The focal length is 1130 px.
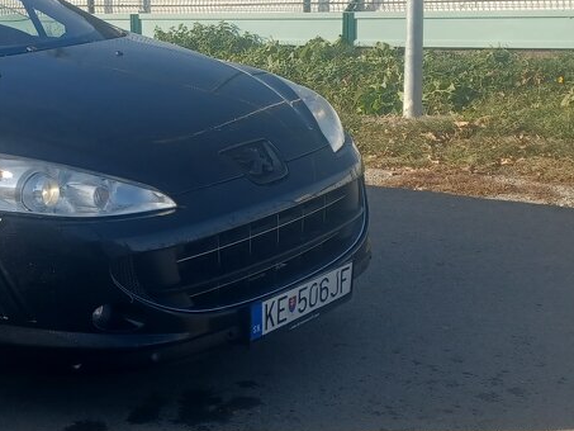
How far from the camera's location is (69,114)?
144 inches

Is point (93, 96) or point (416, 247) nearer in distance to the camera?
point (93, 96)

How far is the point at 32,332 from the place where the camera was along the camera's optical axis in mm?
3399

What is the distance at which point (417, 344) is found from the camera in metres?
4.37

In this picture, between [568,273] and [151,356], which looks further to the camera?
[568,273]

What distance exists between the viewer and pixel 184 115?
3790 mm

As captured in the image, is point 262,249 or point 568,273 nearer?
point 262,249

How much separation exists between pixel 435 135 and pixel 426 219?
7.27ft

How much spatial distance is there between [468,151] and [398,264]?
257 centimetres

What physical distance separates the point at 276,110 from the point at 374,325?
1.03 meters

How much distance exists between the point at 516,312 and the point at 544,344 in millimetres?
364

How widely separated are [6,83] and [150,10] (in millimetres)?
10487

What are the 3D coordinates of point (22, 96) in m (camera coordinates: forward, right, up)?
(3.77, -0.90, 0.40)

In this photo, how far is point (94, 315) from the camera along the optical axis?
3371 mm

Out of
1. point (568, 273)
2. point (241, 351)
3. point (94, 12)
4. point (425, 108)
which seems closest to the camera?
point (241, 351)

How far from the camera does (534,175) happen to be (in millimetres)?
7175

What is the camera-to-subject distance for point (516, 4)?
12.0 m

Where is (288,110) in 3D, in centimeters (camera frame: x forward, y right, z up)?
(413, 0, 38)

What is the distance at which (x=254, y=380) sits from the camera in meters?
4.02

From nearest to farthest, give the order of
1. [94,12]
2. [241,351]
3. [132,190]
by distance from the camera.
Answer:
[132,190], [241,351], [94,12]

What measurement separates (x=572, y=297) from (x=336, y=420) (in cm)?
159

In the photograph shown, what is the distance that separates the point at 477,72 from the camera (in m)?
9.76

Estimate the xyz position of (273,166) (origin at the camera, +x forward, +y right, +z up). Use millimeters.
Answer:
(3785, -48, 162)
